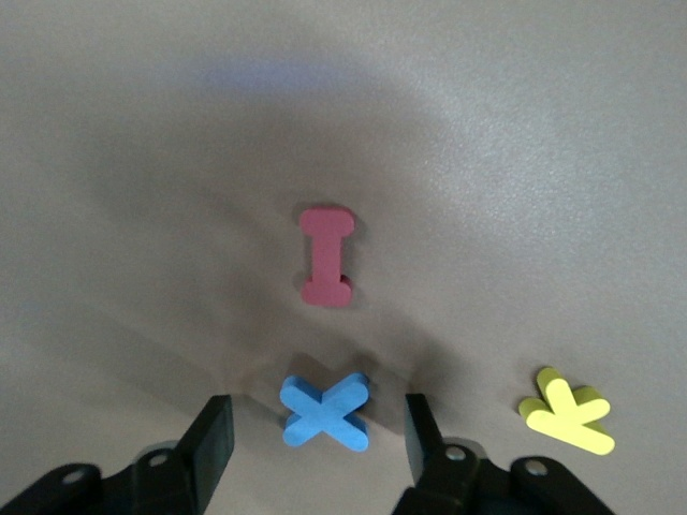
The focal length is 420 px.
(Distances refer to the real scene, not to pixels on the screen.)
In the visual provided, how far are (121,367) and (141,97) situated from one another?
0.095 meters

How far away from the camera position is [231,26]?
11.9 centimetres

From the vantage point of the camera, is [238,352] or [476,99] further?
[238,352]

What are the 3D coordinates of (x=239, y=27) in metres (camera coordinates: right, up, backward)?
(-0.031, 0.067, -0.119)

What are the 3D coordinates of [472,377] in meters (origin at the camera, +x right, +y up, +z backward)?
(0.045, -0.042, -0.146)

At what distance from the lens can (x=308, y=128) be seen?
126 mm

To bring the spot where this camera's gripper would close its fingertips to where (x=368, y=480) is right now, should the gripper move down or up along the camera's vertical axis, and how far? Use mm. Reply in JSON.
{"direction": "down", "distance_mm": 26}

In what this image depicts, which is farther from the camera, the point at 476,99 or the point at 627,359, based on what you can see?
the point at 627,359

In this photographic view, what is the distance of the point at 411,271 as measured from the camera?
13.7cm

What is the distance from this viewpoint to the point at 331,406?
145 mm

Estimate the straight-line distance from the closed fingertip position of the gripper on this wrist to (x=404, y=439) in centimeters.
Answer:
3.5

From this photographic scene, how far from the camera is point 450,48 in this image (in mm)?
118

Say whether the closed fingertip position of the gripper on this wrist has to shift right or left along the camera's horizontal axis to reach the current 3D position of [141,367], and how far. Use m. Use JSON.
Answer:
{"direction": "left", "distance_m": 0.064}

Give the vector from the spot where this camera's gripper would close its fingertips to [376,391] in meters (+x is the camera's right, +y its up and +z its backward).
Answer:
(0.022, 0.012, 0.014)

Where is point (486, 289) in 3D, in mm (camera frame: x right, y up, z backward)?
(47, -10, -137)

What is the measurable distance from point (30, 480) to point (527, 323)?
8.05 inches

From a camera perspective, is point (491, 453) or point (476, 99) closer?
point (476, 99)

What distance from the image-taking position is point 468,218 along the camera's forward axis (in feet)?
0.429

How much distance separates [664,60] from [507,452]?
13.7 centimetres

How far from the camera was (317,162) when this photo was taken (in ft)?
0.422

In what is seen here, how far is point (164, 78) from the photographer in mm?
124

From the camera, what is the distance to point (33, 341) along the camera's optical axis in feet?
0.495

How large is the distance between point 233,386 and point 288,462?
0.038 m

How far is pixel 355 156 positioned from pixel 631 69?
0.082 meters
